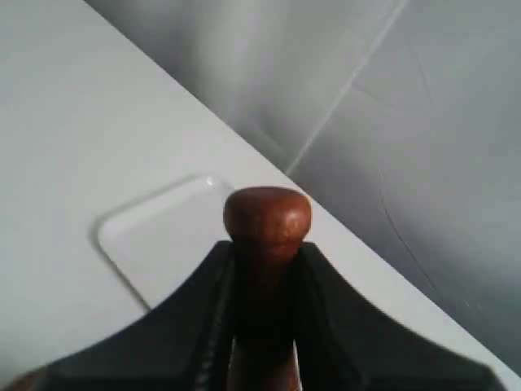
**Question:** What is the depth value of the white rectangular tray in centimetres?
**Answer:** The z-distance from the camera to the white rectangular tray is 46.1 centimeters.

